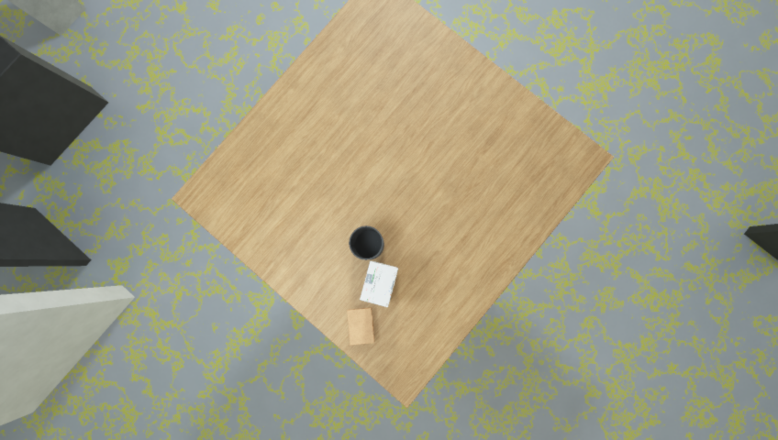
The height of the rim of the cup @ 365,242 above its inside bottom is 4 inches.
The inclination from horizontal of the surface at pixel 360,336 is 0 deg.
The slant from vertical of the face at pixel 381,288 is 90 deg.
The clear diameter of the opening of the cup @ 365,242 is 3 inches.
